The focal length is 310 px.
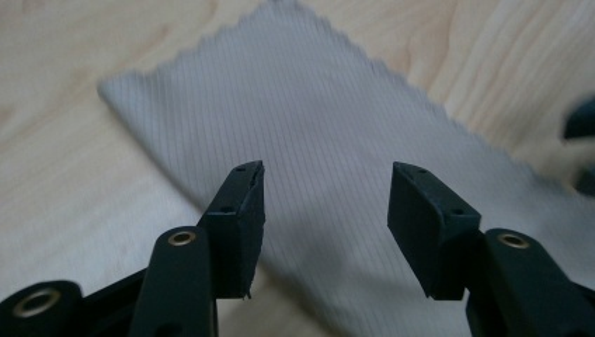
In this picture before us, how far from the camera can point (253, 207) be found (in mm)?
84

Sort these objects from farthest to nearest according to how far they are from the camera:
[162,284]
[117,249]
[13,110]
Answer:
[13,110] → [117,249] → [162,284]

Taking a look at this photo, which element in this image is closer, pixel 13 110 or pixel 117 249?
pixel 117 249

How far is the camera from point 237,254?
0.236 ft

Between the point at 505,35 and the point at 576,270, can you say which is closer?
the point at 576,270

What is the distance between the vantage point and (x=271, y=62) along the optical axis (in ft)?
0.548

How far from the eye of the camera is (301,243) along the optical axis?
12.7cm

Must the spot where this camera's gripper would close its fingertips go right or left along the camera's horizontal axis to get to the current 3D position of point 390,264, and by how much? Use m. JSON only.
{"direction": "right", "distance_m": 0.029}

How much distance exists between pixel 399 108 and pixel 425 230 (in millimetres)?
101

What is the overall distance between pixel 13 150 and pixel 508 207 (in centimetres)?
22.8

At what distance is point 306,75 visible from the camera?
0.543ft

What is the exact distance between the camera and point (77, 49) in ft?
0.522

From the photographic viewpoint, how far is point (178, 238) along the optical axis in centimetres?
6.8

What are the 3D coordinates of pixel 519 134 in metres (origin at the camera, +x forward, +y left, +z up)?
(0.163, -0.120, 0.019)

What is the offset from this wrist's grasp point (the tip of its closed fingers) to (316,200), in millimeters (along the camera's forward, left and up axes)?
(23, 1, -6)

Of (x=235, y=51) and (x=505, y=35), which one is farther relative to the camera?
(x=505, y=35)

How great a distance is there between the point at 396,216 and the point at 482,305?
0.034 metres

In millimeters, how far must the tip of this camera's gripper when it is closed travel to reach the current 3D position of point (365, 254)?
37

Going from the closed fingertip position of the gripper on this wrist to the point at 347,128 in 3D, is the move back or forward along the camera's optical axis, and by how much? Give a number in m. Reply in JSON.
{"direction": "forward", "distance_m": 0.041}

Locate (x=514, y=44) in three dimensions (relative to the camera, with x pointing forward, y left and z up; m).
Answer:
(0.191, -0.137, 0.079)

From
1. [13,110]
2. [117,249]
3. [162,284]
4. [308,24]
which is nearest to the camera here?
[162,284]

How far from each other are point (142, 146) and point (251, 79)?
0.209 ft

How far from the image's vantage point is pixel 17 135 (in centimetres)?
13.7

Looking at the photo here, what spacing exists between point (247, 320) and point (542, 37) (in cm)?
24.2

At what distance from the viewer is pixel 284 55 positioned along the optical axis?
170mm

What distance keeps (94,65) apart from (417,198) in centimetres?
16.8

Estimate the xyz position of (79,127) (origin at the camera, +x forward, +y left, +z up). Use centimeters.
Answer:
(14.2, 10.2, 2.0)
